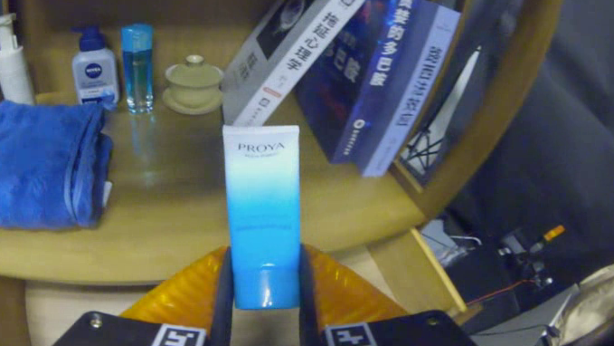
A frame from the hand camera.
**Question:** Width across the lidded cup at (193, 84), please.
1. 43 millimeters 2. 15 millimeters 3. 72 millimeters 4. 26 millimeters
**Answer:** 3. 72 millimeters

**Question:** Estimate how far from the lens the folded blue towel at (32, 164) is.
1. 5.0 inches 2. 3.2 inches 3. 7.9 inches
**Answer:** 3. 7.9 inches

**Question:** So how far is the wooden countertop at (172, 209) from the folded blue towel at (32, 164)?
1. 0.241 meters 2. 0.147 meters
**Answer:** 2. 0.147 meters

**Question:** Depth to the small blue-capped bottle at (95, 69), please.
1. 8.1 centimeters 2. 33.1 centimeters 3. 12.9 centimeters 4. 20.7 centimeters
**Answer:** 2. 33.1 centimeters

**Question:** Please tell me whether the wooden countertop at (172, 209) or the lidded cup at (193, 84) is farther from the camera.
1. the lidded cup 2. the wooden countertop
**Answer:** 1. the lidded cup

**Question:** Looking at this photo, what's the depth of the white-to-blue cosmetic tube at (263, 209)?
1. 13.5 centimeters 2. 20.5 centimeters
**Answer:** 1. 13.5 centimeters

